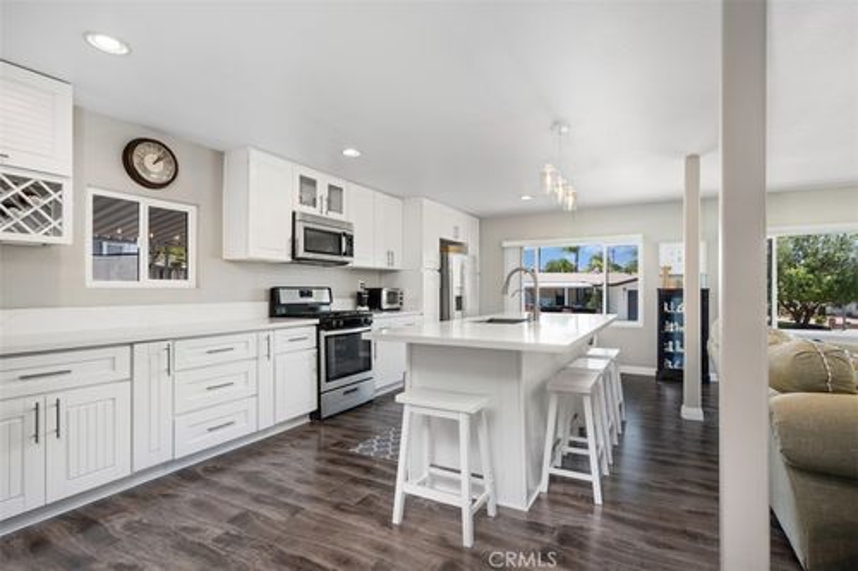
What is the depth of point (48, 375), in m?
2.01
